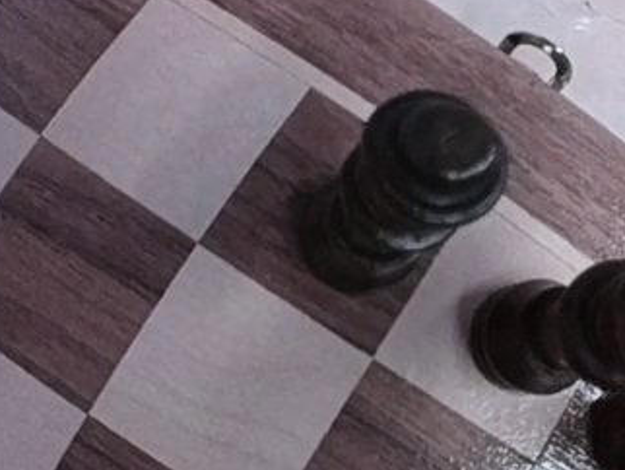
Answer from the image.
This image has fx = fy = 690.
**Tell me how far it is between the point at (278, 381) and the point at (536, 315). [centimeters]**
3.8cm

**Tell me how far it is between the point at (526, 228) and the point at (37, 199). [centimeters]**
7.6cm

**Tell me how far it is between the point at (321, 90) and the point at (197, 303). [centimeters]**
3.8cm

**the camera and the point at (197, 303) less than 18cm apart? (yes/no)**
yes

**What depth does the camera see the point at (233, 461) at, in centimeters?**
9.4cm

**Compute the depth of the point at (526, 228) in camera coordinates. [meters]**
0.105m

